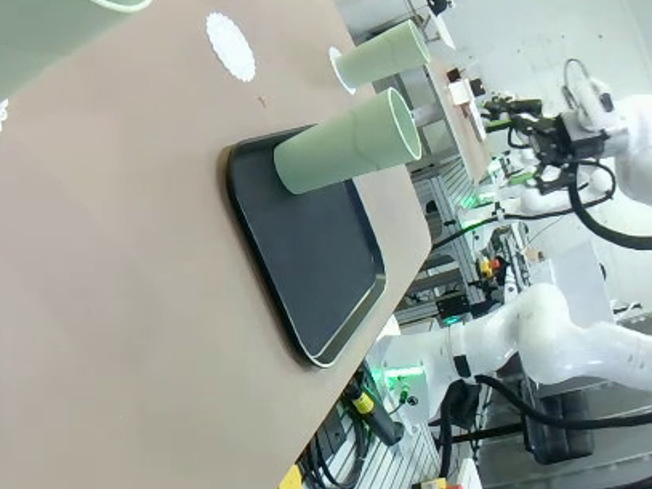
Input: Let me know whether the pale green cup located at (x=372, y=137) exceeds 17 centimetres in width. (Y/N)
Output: N
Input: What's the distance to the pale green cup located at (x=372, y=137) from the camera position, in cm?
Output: 58 centimetres
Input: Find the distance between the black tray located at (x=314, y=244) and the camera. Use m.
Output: 0.71 metres
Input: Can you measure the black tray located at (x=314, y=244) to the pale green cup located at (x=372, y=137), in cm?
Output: 17 centimetres
